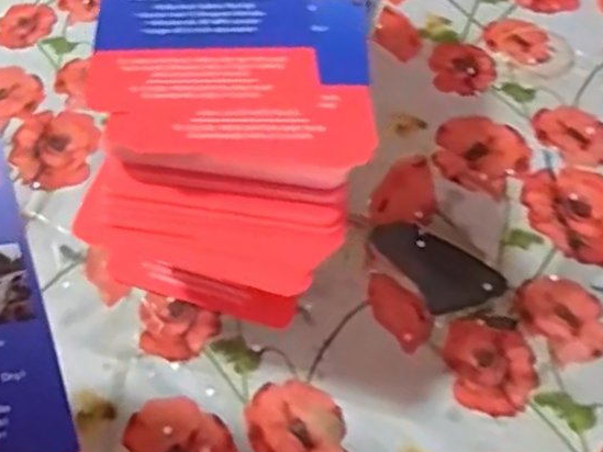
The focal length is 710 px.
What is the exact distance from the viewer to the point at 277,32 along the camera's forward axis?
0.942 feet

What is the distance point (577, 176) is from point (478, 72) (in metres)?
0.079

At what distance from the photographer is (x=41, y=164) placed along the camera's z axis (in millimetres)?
360

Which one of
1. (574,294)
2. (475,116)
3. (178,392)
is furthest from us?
(475,116)

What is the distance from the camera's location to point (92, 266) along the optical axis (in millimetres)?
330

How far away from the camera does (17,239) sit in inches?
7.68

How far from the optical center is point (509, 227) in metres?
0.367

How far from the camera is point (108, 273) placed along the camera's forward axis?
33.0 centimetres

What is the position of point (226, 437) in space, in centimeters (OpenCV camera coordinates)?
(-3.2, 8.3, 30.2)

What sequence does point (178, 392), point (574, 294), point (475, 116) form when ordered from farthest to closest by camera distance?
point (475, 116) → point (574, 294) → point (178, 392)

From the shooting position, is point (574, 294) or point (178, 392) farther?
point (574, 294)

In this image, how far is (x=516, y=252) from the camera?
360 mm

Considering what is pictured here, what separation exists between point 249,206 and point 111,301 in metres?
0.100

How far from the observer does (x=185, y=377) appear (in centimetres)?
31.0

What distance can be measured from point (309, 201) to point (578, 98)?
0.718 feet

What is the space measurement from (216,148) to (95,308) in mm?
116

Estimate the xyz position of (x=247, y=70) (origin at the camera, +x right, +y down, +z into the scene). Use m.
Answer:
(-0.021, -0.060, 0.272)

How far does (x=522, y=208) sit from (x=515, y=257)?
2.8 cm

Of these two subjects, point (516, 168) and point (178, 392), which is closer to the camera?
point (178, 392)

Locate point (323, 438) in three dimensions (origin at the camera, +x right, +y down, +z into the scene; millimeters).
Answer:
(6, 82, 306)

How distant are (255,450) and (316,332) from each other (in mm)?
56

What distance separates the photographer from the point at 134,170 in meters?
0.263
